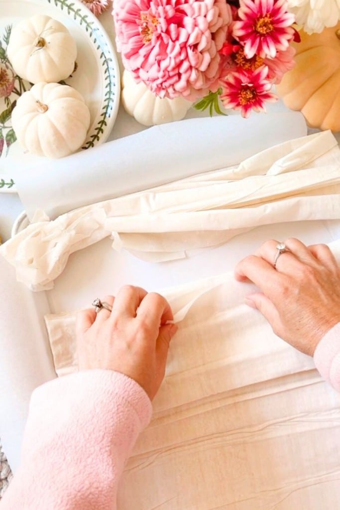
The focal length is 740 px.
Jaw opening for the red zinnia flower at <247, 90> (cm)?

4.5 centimeters

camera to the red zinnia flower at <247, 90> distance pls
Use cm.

64.1 centimeters

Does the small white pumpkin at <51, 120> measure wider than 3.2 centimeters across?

yes

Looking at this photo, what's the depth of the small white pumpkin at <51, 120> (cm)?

73.7 centimeters

